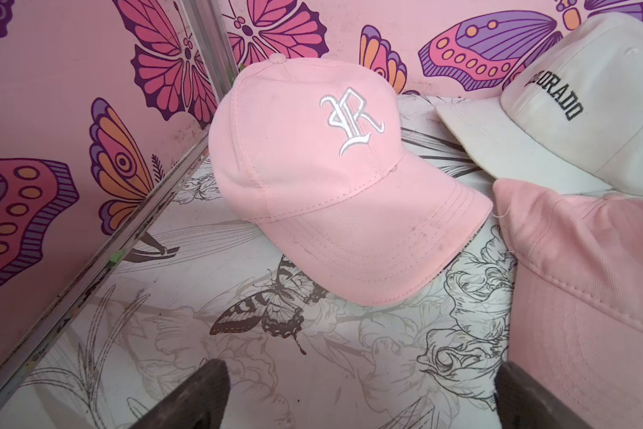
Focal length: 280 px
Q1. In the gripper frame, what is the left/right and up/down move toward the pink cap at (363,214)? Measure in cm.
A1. 0.1 centimeters to the right; 0.3 centimeters up

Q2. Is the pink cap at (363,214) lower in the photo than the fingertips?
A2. no

